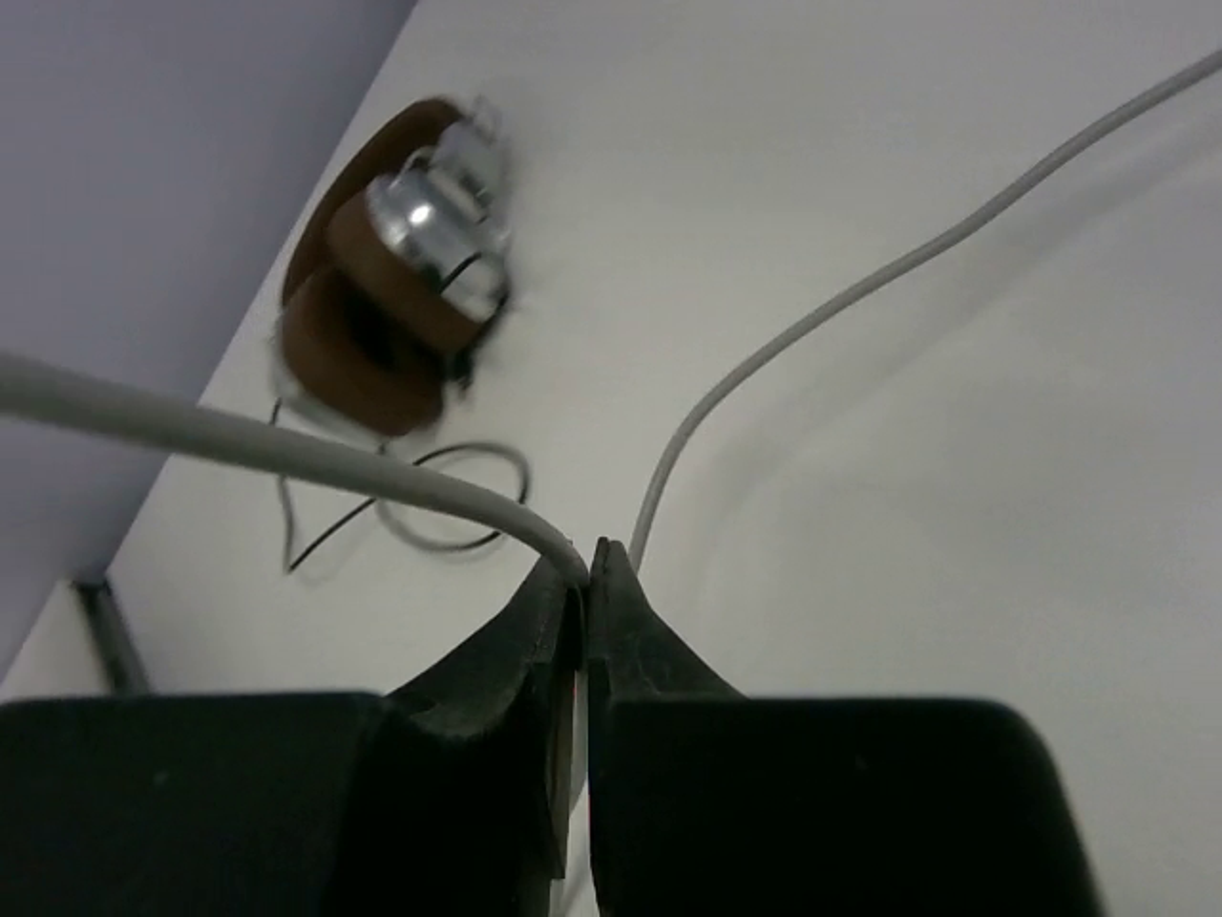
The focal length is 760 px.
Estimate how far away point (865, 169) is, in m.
0.24
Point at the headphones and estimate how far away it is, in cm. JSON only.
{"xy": [396, 277], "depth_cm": 30.0}
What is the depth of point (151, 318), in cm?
56.6
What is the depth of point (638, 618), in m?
0.10
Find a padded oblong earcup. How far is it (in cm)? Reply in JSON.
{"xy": [350, 358], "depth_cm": 30.6}
